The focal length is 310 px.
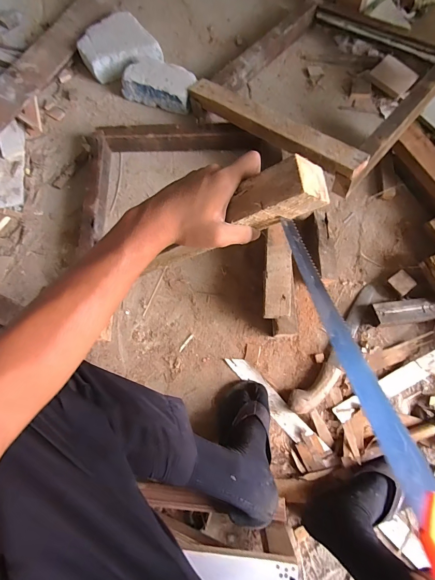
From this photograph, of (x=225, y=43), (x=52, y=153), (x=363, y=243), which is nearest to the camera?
(x=363, y=243)

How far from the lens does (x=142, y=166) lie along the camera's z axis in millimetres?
884

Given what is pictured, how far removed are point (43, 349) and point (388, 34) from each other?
1188 mm

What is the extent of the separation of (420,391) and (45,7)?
1.582 meters

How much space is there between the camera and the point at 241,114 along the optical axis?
77.2 cm

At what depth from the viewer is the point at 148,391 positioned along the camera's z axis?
540 mm

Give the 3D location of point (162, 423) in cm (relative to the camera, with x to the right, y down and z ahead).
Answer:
(-8.4, 20.6, 48.4)

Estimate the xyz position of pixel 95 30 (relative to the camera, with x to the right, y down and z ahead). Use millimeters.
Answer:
(-363, -769, 931)

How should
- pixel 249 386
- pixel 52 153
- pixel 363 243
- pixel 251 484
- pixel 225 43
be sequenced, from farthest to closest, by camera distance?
1. pixel 225 43
2. pixel 52 153
3. pixel 363 243
4. pixel 249 386
5. pixel 251 484

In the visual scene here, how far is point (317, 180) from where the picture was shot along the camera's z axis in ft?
0.988

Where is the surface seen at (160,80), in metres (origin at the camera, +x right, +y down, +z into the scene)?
(-0.158, -0.584, 0.872)

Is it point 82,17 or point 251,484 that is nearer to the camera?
point 251,484

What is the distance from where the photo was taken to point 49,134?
908 mm

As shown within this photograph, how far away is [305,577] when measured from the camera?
63.0cm

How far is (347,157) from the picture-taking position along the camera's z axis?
0.669 metres

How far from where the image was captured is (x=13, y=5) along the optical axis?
1045 mm

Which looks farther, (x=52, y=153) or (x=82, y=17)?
(x=82, y=17)

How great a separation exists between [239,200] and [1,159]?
2.855 ft

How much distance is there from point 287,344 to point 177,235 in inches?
19.38

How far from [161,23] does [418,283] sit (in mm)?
1103

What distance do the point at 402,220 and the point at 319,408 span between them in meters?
0.521

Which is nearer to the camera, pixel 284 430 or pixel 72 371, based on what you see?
pixel 72 371

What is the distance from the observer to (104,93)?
3.118 feet
